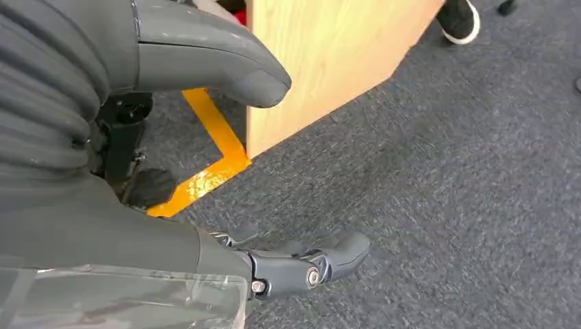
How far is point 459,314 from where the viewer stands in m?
0.713

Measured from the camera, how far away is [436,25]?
3.383 ft

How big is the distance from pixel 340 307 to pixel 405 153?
1.487ft

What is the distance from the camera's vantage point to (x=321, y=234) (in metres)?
0.741

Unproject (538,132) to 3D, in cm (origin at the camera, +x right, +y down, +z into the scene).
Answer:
(79.5, -10.9, 94.3)

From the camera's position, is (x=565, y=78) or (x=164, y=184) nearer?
(x=164, y=184)

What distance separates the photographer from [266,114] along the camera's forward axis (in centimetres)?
62.8

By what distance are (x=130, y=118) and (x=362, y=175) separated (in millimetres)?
578

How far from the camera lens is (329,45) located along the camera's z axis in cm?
53.8

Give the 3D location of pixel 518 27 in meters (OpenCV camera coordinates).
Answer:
(0.850, -0.520, 1.093)

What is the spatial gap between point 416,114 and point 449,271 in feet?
1.490

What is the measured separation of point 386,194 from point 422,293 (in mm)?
257

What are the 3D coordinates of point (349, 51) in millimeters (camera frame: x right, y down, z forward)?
(121, -238, 610)

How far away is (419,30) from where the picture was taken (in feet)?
2.442

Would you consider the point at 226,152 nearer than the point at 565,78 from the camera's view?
Yes

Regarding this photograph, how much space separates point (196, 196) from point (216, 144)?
0.149 meters

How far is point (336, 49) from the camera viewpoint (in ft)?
1.862

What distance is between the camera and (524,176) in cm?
88.2

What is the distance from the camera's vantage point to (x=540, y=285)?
30.41 inches

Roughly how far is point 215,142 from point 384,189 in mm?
474
